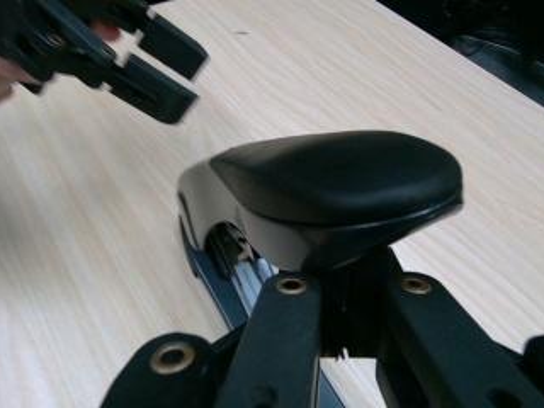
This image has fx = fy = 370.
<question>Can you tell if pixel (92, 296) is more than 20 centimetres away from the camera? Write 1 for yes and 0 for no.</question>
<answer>1</answer>
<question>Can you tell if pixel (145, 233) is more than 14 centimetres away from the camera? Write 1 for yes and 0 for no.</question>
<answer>1</answer>
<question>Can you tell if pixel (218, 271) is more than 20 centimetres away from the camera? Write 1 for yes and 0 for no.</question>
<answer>1</answer>
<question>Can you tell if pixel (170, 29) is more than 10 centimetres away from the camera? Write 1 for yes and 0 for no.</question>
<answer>1</answer>
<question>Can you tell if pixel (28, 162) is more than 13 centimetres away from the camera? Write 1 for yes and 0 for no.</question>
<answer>1</answer>
